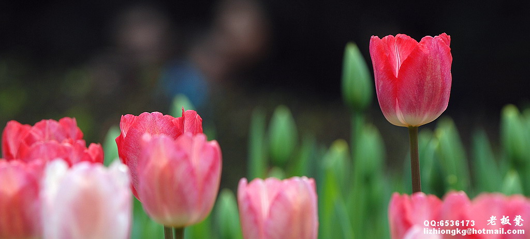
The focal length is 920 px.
[request] Tell me how far into the scene the curved flower stem at [414, 159] sits, measured from the camera. (in cm)
[reply] ~66.3 cm
[request] Find the true width of the curved flower stem at [414, 159]. (in cm)
[reply] ~0.7 cm
[request] To grasp the tulip cup shape at [411, 78], what opening width is needed in cm?
[reply] ~5.5 cm
[request] In this image, which is closer: the tulip cup shape at [411, 78] or the pink tulip flower at [178, 178]?
[reply] The pink tulip flower
[request] How much is the width of the pink tulip flower at [178, 178] in cm?
[reply] ~5.8 cm
